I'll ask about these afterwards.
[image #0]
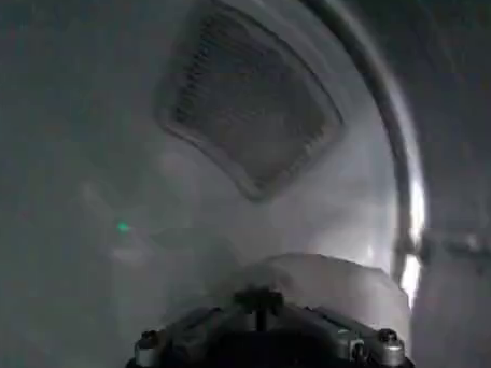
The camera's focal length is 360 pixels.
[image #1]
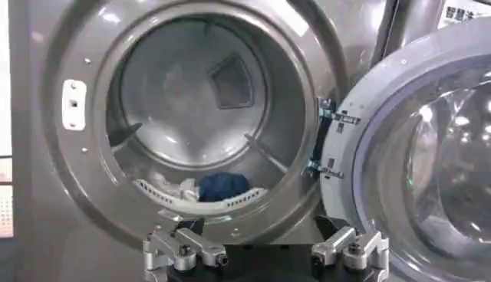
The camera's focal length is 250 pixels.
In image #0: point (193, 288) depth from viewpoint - 430 millimetres
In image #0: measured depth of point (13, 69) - 348 millimetres
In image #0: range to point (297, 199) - 461 millimetres
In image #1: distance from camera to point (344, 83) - 279 millimetres
